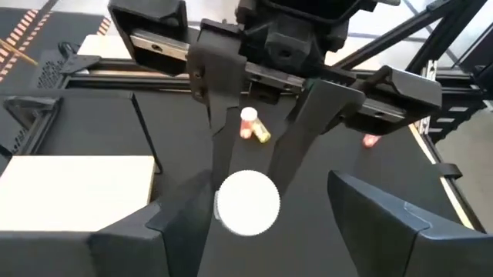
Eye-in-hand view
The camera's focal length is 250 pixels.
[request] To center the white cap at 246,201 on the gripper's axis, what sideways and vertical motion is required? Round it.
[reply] left: 1 centimeter, then down: 1 centimeter
